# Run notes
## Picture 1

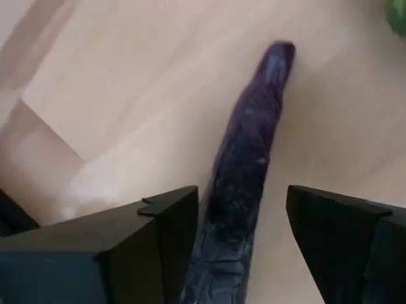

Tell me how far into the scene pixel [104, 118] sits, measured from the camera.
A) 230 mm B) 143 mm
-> B
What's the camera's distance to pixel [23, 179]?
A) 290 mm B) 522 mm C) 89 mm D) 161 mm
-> D
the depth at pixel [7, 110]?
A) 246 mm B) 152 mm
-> B
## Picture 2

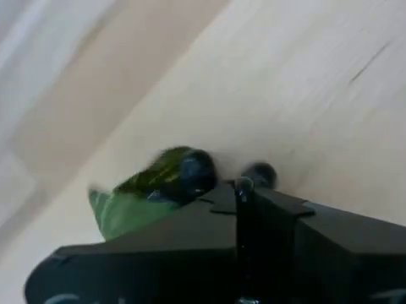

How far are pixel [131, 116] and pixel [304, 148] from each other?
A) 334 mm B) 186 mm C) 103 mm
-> C
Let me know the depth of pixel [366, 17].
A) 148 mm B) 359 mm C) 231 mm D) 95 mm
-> A
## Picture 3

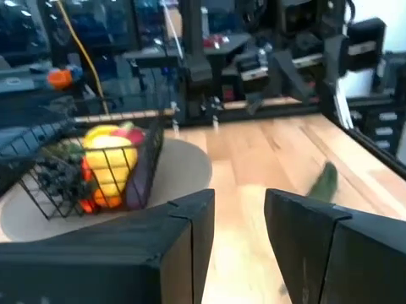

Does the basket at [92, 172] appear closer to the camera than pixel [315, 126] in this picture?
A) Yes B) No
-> A
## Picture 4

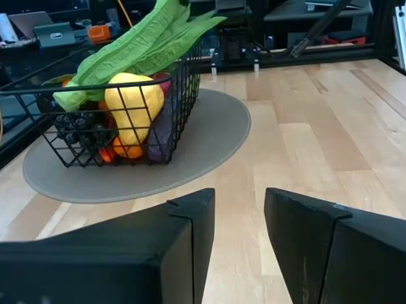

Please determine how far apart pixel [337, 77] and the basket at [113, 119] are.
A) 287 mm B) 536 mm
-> B
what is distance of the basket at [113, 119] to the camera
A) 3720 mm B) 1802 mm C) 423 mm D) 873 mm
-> C
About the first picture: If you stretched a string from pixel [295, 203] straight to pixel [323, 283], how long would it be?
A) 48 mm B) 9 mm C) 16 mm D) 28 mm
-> D
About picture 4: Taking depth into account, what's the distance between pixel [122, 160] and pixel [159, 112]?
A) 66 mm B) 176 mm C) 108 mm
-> C
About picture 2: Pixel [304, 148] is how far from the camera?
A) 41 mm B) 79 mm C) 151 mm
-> C
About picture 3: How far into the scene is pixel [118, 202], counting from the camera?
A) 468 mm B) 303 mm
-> A
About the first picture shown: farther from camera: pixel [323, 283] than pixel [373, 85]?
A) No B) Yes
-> A
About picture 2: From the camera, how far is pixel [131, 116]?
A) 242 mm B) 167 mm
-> B
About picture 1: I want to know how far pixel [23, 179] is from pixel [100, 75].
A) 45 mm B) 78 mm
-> B
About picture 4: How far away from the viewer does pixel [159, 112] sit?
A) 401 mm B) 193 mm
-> A
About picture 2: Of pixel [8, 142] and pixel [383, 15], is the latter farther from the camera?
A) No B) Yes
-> A
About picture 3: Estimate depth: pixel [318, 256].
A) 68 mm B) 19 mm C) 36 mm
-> A
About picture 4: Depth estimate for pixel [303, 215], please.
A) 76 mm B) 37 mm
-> A
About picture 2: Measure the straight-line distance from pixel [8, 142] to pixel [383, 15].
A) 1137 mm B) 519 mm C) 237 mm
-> C
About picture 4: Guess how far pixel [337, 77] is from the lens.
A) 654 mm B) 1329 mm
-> A
